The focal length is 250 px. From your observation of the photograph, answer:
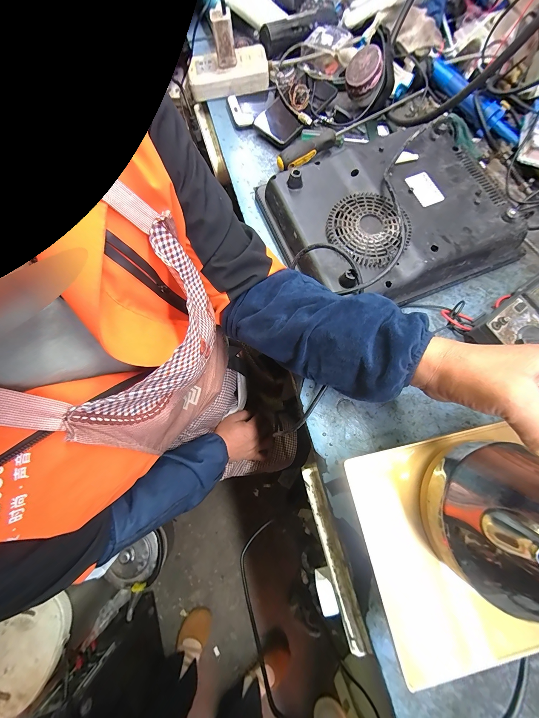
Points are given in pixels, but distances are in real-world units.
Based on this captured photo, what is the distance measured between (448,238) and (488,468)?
0.300 metres

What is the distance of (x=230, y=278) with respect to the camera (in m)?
0.286

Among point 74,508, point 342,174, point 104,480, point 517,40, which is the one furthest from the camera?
point 517,40

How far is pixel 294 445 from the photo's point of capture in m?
0.613

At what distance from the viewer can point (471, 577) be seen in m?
0.208

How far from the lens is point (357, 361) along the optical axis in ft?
0.810

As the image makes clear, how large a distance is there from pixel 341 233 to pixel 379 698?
1294 mm

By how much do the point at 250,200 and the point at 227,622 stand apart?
1.380m

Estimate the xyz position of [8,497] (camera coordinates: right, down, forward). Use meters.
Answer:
(-0.168, 0.089, 0.160)

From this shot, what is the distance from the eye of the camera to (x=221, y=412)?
20.29 inches

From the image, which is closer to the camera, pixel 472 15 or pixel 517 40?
pixel 517 40

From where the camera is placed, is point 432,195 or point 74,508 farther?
point 432,195

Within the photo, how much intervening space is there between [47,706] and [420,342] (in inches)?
42.81

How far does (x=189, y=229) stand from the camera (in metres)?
0.254

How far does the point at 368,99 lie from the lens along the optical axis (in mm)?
443

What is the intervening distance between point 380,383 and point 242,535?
105.4 centimetres

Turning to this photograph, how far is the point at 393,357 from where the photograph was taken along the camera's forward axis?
22.4 cm

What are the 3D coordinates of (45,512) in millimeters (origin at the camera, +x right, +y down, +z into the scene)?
(-162, 111, 180)

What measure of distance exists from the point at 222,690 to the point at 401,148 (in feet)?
5.383

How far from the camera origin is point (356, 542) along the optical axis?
0.302m

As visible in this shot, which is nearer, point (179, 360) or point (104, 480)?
point (179, 360)

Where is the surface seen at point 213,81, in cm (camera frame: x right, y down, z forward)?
(-10.6, -52.5, 46.9)

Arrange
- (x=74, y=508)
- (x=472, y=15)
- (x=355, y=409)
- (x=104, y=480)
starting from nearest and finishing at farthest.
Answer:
1. (x=74, y=508)
2. (x=104, y=480)
3. (x=355, y=409)
4. (x=472, y=15)
